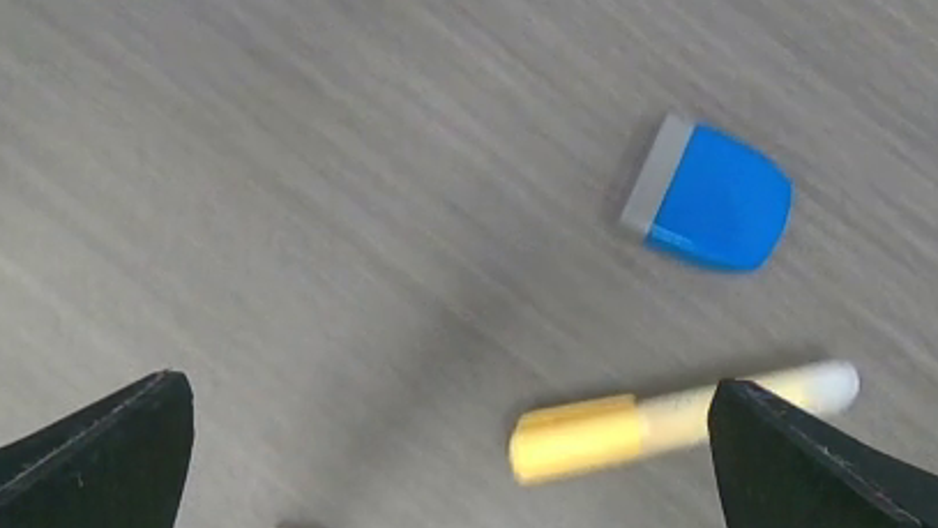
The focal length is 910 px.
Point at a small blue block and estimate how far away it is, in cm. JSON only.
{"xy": [713, 201], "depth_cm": 29.9}
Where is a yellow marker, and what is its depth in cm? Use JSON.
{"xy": [575, 439], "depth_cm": 29.2}
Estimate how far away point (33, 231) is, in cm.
31.1
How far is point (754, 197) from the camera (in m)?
0.300
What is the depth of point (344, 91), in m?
0.318
